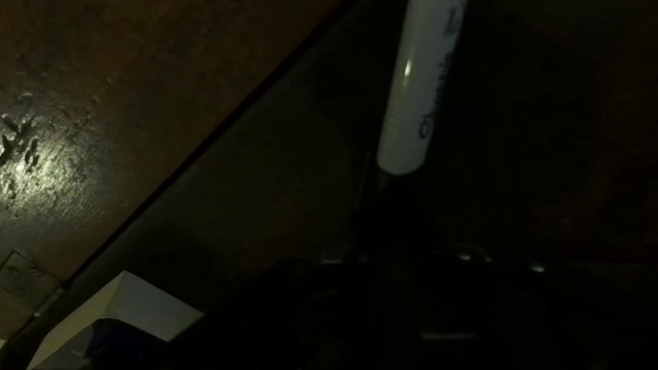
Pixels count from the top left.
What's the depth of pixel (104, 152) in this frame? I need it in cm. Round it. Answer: About 18 centimetres
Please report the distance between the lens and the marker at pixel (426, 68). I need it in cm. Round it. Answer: About 13 centimetres
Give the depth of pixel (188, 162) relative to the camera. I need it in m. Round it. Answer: About 0.18 metres
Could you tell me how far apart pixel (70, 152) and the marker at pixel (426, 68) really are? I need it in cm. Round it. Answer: About 15 centimetres
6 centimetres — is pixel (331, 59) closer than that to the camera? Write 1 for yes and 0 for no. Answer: 0
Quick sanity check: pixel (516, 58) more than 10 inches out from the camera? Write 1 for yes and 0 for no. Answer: 0
